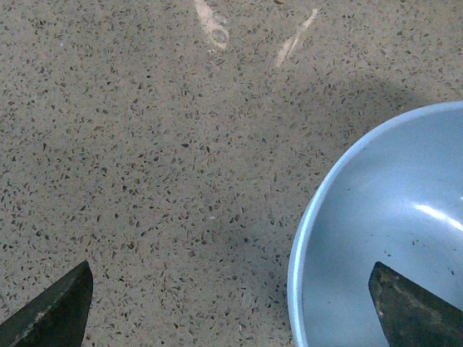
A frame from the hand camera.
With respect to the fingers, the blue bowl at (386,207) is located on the right.
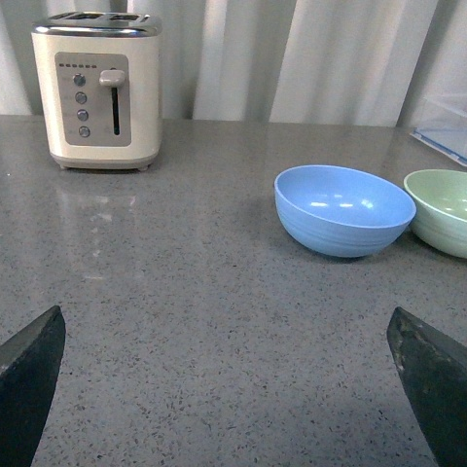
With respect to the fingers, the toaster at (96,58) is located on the left.
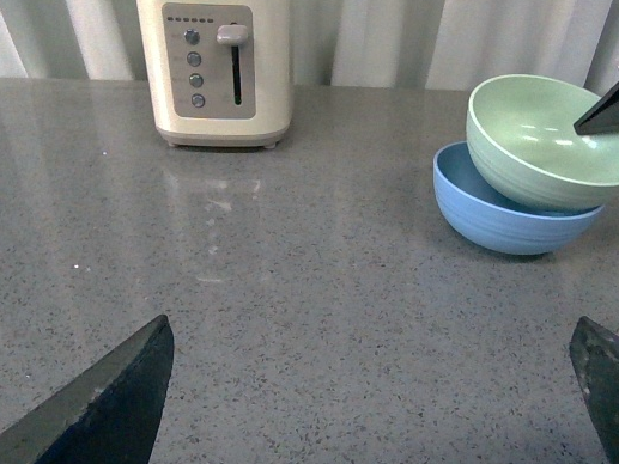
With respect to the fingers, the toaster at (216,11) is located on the left.
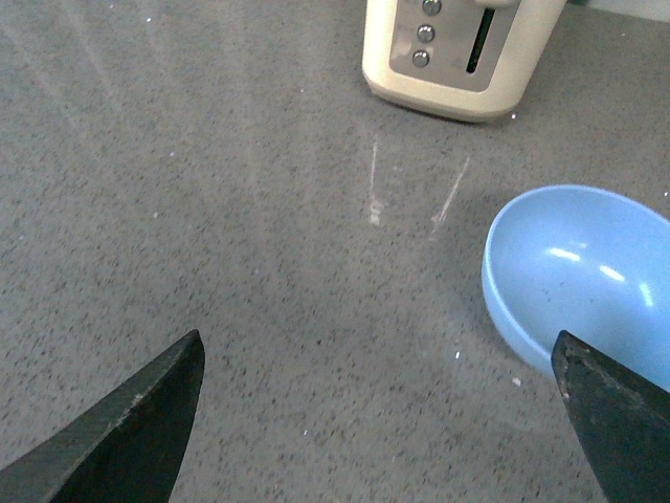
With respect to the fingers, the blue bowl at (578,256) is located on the right.
